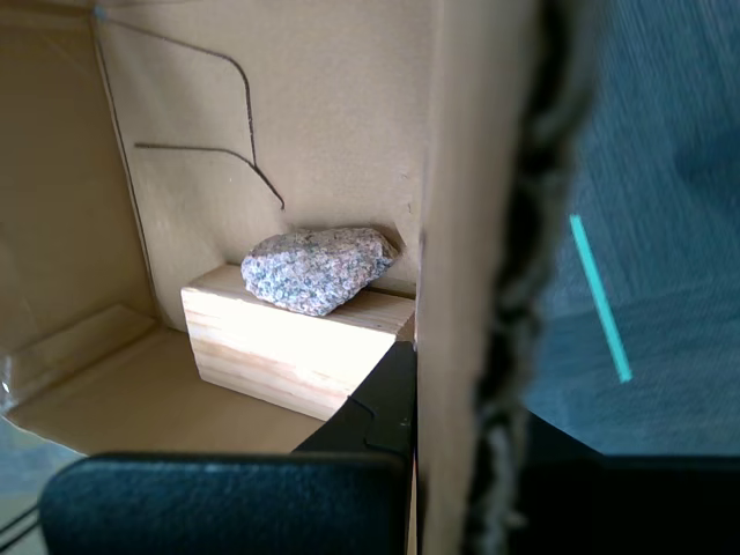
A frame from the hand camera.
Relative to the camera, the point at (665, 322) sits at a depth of nineteen centimetres.
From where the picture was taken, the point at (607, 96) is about eighteen centimetres away.
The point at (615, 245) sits nineteen centimetres from the camera.
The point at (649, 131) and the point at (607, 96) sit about two centimetres from each other.
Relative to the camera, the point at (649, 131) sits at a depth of eighteen centimetres.
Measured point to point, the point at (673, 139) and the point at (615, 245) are five centimetres apart.
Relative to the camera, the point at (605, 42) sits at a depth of eighteen centimetres.
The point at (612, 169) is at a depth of nineteen centimetres.
